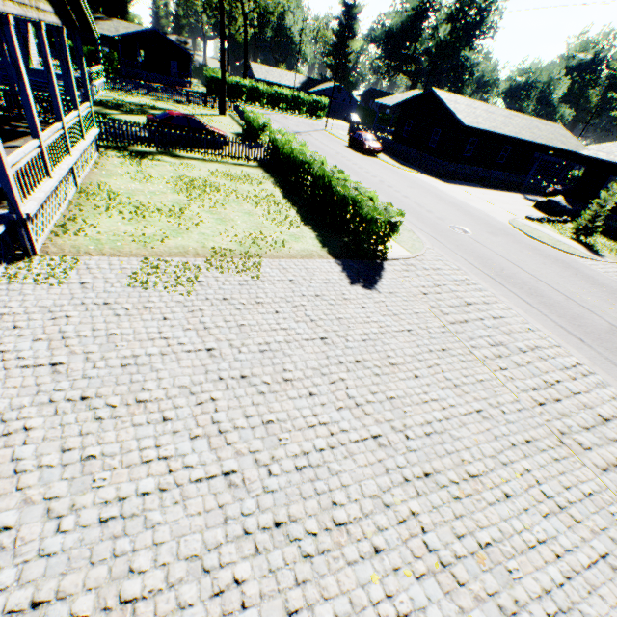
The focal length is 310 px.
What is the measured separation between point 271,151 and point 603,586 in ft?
69.0

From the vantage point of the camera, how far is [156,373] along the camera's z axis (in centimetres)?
549

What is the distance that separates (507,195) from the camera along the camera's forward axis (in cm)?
2900

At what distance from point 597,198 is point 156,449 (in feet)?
118

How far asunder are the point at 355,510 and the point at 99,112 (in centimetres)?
2939

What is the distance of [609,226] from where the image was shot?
2670cm

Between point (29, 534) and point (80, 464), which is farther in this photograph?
point (80, 464)

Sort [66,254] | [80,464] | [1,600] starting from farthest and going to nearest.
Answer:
[66,254] → [80,464] → [1,600]

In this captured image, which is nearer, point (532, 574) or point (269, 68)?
point (532, 574)

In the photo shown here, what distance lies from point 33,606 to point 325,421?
3.93m

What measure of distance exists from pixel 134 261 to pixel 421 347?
7.72 metres

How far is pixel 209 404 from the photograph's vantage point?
521 cm

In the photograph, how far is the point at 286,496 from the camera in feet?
14.1

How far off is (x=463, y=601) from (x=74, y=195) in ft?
46.1

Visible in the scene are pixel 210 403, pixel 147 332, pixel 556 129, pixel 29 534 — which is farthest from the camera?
pixel 556 129

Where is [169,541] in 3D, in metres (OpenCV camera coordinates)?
(-1.65, 2.76, 3.65)

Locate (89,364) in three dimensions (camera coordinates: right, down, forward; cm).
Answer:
(-381, 98, 536)

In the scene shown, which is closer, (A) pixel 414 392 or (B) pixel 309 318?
(A) pixel 414 392

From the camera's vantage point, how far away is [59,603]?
10.1 ft

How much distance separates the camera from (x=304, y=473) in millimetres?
4594

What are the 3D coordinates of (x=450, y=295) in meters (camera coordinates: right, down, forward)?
(4.64, -0.42, 10.07)

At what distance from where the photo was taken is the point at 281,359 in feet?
20.9

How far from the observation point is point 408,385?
21.3ft
